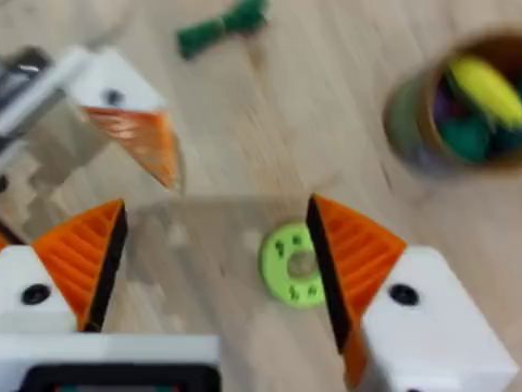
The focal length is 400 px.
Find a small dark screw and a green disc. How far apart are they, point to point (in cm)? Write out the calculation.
Small dark screw: pixel (402, 293), depth: about 12.7 cm
Green disc: pixel (298, 292), depth: about 41.8 cm
Gap in the image plane: about 8.2 cm
Depth gap = 41.8 - 12.7 = 29.1 cm
Distance = sqrt(gap in the image plane^2 + depth gap^2) = sqrt(8.2^2 + 29.1^2) = 30.2 cm
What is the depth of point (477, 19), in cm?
45.4
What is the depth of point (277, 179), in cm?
43.7
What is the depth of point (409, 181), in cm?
44.7
